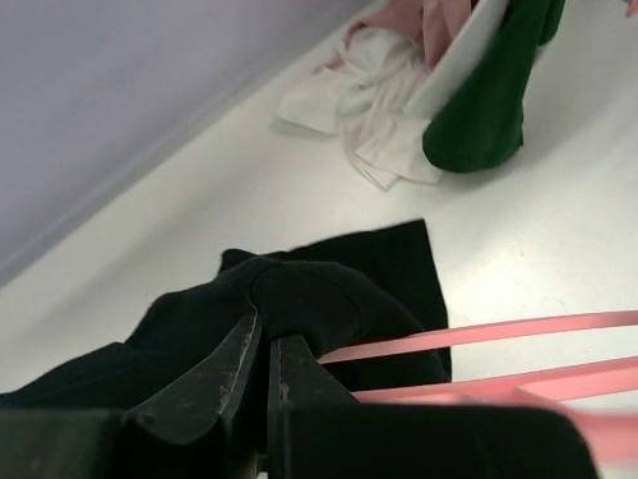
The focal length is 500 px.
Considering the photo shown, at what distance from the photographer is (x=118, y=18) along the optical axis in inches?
20.62

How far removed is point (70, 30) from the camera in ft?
1.626

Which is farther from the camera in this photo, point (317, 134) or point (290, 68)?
point (290, 68)

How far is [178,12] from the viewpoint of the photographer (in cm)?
57.2

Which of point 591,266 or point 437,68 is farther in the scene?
point 591,266

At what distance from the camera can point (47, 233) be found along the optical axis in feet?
2.130

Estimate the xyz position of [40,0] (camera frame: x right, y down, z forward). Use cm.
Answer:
(-26.0, -22.3, 45.7)

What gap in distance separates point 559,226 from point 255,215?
0.367 meters

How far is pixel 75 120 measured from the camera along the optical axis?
570mm

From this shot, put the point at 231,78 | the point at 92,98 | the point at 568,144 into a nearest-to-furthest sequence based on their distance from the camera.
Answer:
the point at 92,98 → the point at 568,144 → the point at 231,78

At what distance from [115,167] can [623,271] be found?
2.100 ft

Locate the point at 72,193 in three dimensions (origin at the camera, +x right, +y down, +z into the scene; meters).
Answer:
(-0.327, -0.061, 0.642)

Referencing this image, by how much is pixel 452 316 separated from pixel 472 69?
26.4 cm

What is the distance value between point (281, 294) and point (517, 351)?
48.3cm

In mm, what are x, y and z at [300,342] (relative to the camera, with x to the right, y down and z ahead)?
(-4, 24, 117)

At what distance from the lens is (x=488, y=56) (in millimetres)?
498

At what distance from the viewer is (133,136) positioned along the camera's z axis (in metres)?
0.650

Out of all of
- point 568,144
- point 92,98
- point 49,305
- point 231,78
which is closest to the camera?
point 92,98

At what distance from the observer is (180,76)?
0.639 m

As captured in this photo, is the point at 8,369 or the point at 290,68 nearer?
the point at 8,369

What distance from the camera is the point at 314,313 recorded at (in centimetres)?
14.1

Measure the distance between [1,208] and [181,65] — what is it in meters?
0.282

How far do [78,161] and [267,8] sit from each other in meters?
0.315
